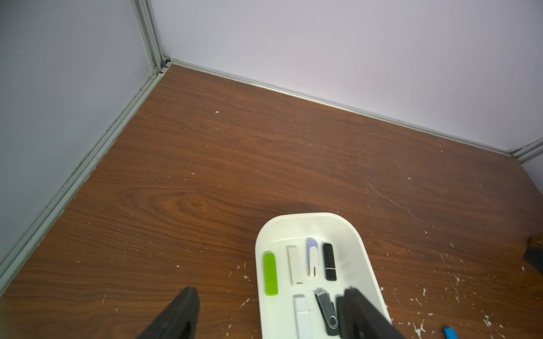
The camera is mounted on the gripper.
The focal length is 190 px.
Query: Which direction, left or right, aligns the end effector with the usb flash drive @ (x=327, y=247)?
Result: right
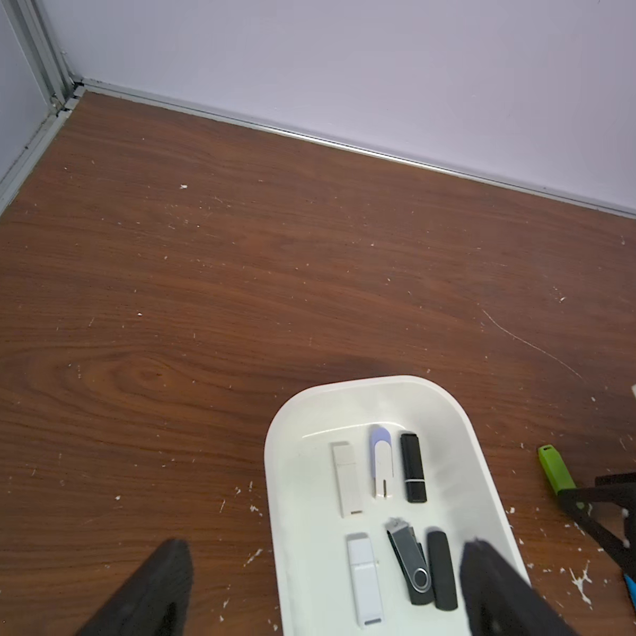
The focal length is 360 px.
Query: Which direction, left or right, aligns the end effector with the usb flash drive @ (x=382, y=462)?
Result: right
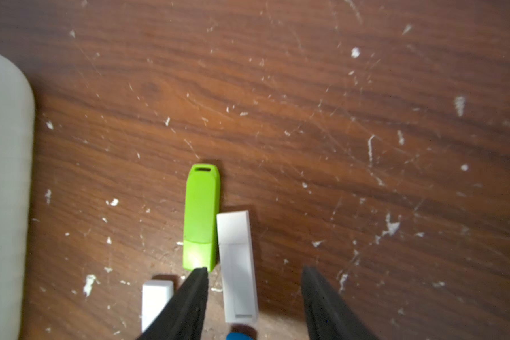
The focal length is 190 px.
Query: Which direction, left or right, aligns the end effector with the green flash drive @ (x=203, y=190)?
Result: left
